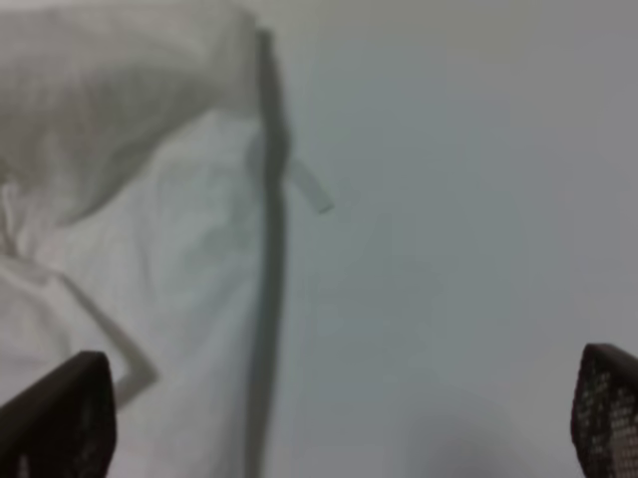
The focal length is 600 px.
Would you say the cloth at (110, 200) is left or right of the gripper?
left
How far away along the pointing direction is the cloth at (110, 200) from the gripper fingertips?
~16 cm
